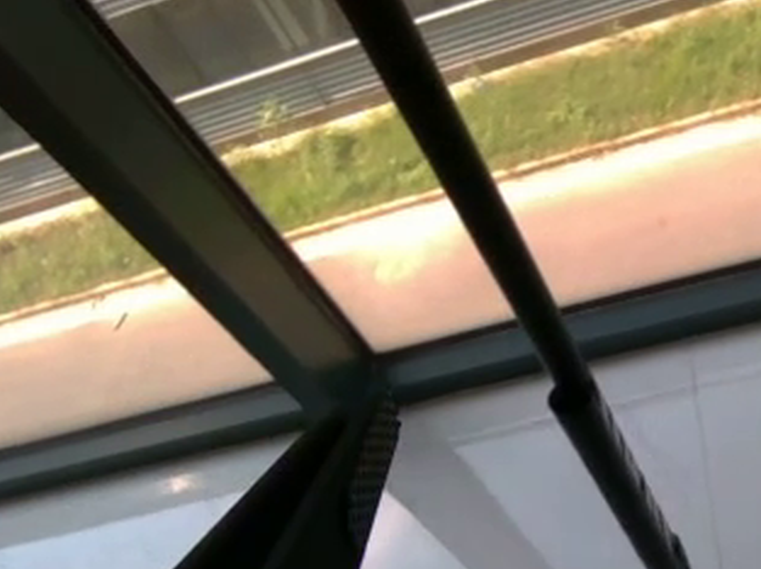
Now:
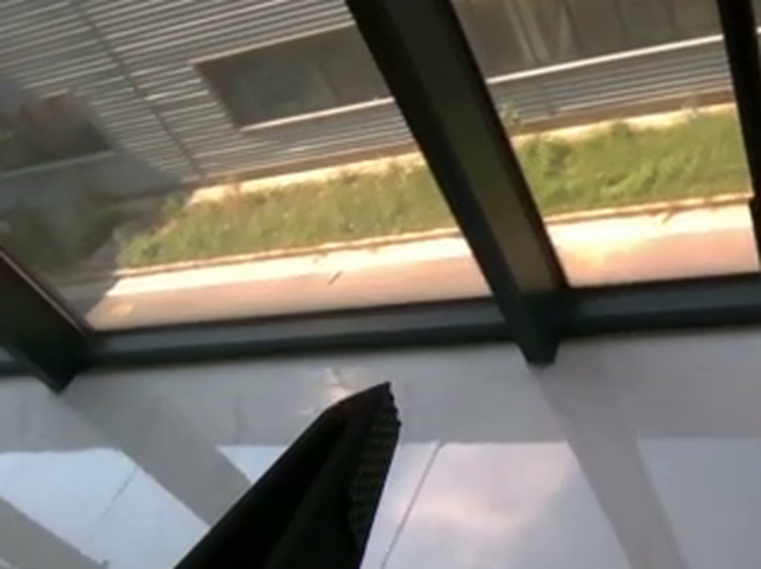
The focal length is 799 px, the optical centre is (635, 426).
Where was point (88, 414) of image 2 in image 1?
out of view
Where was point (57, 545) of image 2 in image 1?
out of view
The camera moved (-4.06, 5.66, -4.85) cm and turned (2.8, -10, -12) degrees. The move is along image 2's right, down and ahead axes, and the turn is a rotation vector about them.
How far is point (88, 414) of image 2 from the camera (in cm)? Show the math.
Same point in image 1: out of view, so can't triangulate
Depth ≈ 155.6 cm
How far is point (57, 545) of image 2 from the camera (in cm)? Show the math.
Same point in image 1: out of view, so can't triangulate
Depth ≈ 133.5 cm
